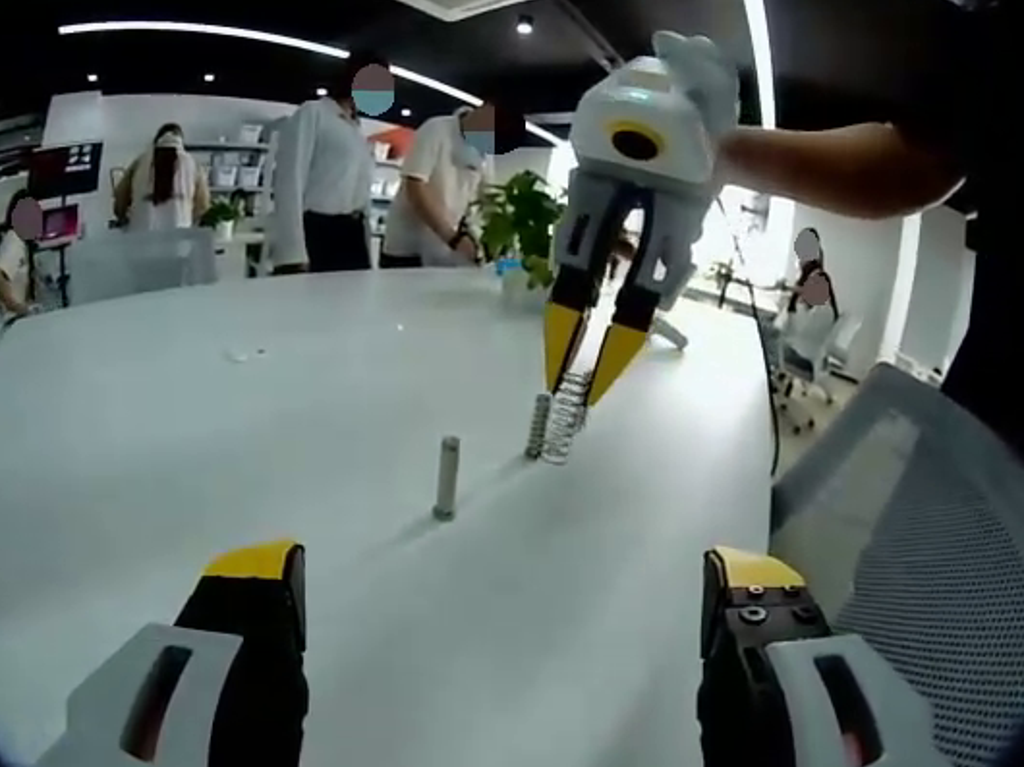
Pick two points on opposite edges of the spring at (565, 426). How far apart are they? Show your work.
Real size: about 5.2 cm
Opposite edges: (558, 462), (576, 373)
Apparent size = sqrt((576 - 558)^2 + (462 - 373)^2) = 91 px
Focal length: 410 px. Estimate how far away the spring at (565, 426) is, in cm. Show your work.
Distance = focal length * real size / apparent size = 410 * 5.2 / 91 = 23.4 cm
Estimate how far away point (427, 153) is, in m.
1.411
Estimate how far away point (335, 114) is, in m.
1.015
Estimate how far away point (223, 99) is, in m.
3.060
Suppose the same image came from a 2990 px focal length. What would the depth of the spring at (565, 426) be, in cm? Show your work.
Distance = focal length * real size / apparent size = 2990 * 5.2 / 91 = 170.9 cm
